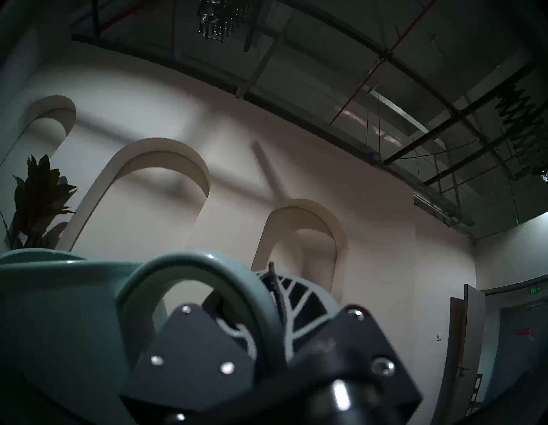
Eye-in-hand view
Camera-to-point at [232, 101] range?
207 centimetres.
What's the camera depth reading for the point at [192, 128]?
179 centimetres.
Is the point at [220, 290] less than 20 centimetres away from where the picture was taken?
Yes.
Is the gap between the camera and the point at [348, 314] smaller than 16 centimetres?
Yes.
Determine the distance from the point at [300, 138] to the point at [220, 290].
225 centimetres.
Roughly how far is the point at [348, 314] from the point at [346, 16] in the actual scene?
353 centimetres.
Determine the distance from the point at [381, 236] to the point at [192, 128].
209 centimetres.
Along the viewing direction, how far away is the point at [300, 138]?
217 centimetres.
